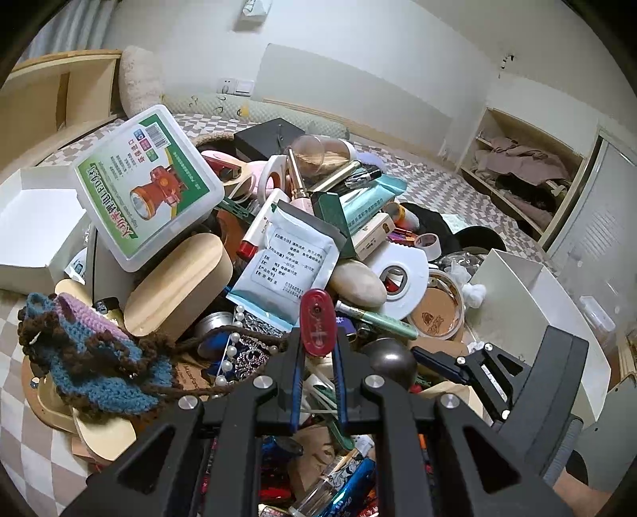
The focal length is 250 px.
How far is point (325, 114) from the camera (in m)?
1.037
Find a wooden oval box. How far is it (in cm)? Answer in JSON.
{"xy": [179, 286], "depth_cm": 13.8}
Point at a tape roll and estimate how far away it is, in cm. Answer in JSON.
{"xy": [398, 278], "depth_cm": 24.0}
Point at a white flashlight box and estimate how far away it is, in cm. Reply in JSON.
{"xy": [147, 187], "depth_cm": 12.2}
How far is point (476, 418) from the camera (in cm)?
5.2
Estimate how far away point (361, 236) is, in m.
0.234
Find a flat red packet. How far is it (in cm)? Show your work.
Position in the image: (315, 323)
Opposite edges: (314, 289), (321, 356)
Size in pixels = √((321 - 314)² + (356 - 289)²) = 67 px
True size ≈ 2.8 cm
Distance = focal length × true size / size in pixels = 250 × 2.8 / 67 = 10.4 cm
